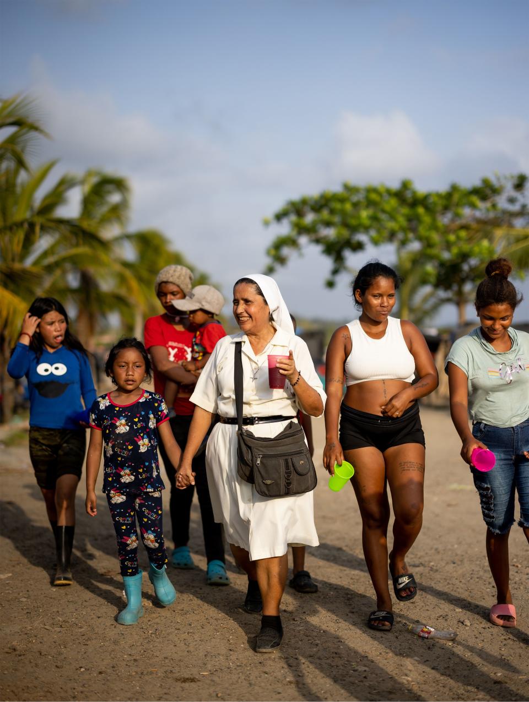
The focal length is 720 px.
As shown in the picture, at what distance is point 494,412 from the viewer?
4.23 metres

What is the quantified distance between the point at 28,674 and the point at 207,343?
2473 mm

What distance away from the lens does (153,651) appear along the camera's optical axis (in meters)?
3.94

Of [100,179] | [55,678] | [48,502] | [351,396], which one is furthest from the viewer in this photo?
[100,179]

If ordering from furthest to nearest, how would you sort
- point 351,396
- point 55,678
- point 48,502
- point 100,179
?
point 100,179
point 48,502
point 351,396
point 55,678

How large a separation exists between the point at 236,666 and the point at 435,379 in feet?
6.53

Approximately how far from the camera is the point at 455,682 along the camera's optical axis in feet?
11.6

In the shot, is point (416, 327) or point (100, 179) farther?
point (100, 179)

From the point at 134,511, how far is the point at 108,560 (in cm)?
156

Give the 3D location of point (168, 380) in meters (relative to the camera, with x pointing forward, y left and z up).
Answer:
(5.25, 0.70, -0.22)

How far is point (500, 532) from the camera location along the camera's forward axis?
427 cm

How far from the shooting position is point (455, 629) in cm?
423

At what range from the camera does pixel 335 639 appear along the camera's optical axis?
4.10 meters

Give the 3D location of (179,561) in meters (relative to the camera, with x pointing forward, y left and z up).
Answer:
(5.54, 0.66, -1.63)

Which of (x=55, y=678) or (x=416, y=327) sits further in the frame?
(x=416, y=327)

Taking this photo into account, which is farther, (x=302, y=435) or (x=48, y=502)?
(x=48, y=502)

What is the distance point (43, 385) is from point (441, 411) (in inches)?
512

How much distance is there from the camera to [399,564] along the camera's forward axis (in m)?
4.77

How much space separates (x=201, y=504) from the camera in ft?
17.1

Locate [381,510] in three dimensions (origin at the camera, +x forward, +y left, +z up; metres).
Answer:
(4.38, -0.71, -0.98)

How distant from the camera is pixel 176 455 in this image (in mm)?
4527

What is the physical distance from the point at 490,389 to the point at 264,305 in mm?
1431

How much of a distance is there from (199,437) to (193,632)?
1141 millimetres
